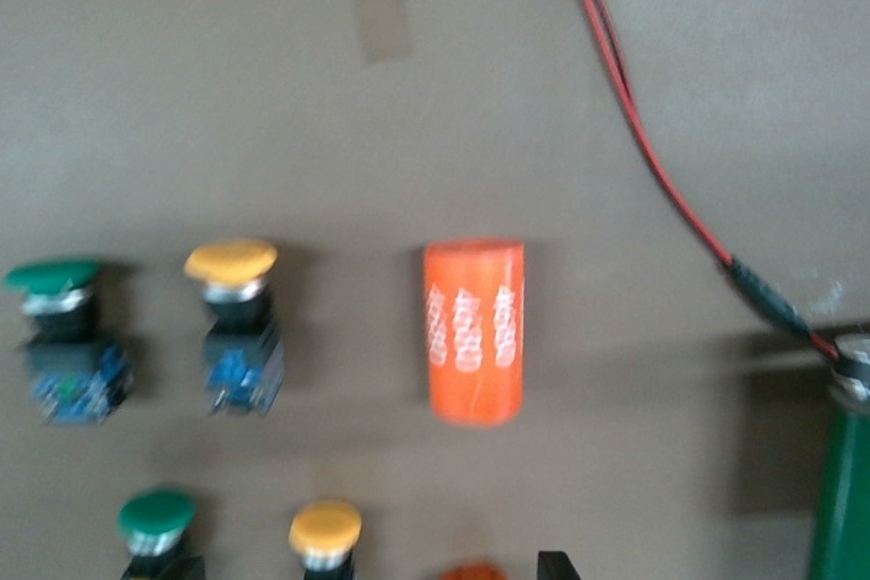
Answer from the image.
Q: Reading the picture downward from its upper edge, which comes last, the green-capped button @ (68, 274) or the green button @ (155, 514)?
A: the green button
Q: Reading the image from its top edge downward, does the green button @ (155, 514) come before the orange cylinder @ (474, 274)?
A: no
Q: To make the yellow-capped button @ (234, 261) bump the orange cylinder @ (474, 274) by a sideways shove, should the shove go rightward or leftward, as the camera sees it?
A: rightward
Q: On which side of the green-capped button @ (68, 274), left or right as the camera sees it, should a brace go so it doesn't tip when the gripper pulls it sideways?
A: right
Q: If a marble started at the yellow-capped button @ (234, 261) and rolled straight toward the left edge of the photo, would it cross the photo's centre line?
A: no
